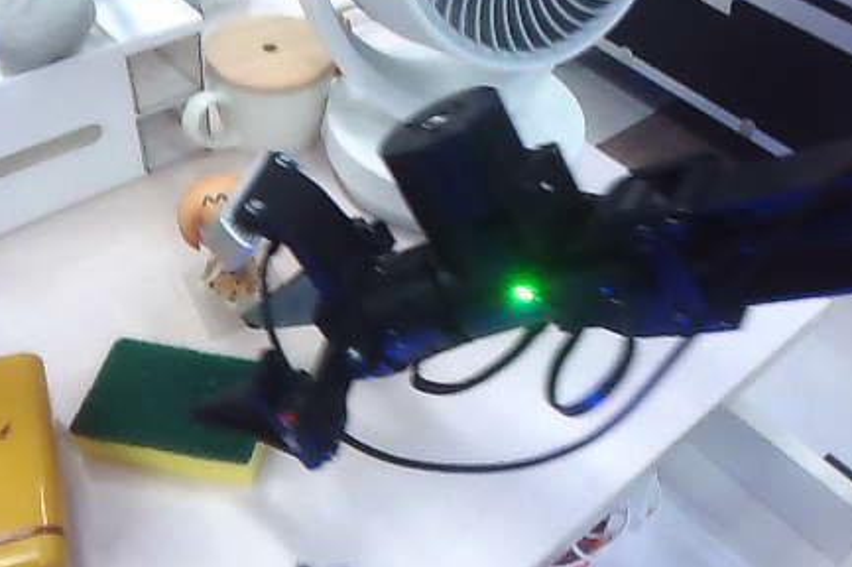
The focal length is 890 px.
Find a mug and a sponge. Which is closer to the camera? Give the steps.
Mug: at (268, 67), depth ≈ 68.4 cm
Sponge: at (132, 420), depth ≈ 50.6 cm
Comparison: 50.6 < 68.4
Closer: sponge
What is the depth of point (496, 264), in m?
0.398
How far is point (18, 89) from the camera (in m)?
0.587
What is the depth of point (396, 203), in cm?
65.6
